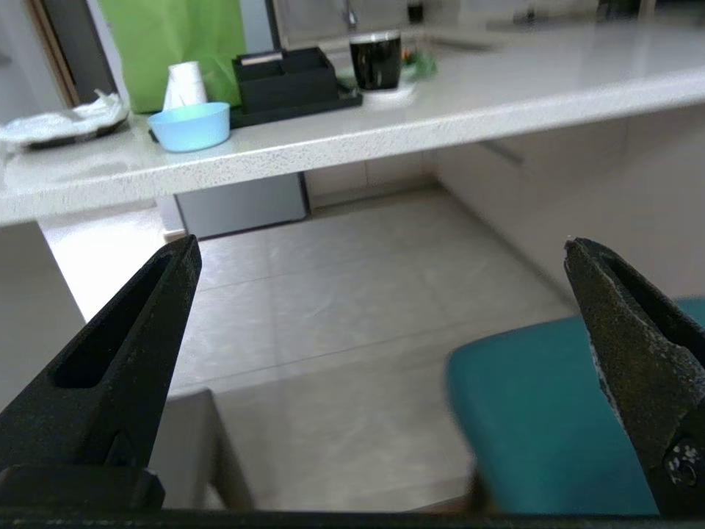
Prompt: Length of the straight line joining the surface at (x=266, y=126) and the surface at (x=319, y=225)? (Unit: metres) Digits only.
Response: 1.650

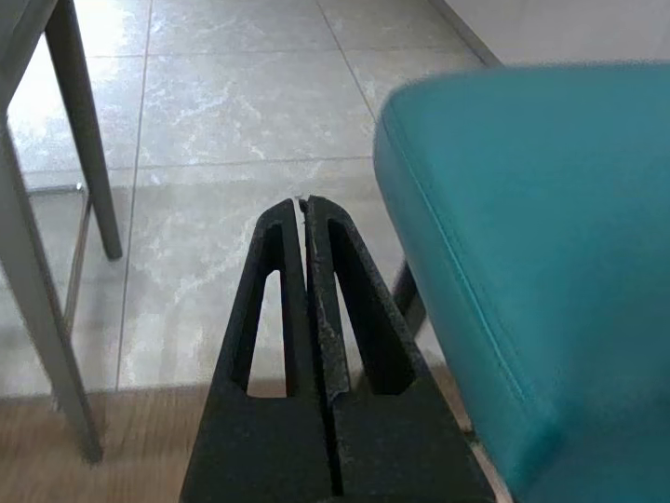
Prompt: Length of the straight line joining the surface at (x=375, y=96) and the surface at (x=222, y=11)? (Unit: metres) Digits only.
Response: 0.718

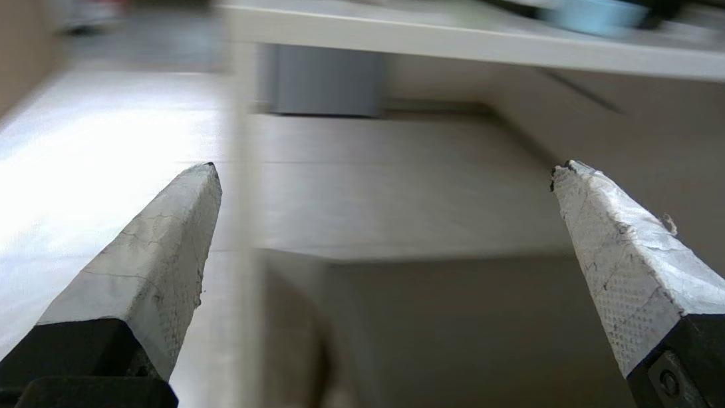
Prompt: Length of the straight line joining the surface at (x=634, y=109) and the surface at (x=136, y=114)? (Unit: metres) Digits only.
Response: 2.207

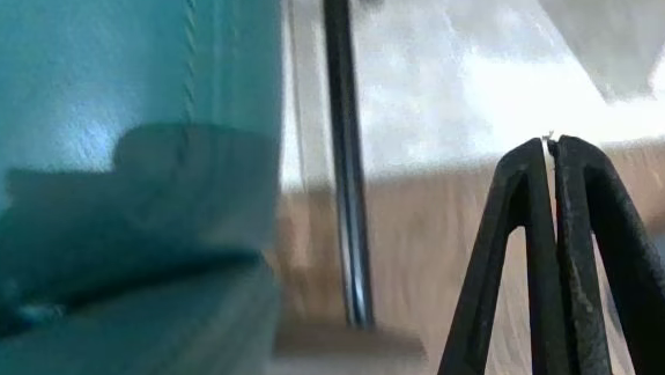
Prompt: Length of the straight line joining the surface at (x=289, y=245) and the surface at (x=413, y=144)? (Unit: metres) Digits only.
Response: 0.166

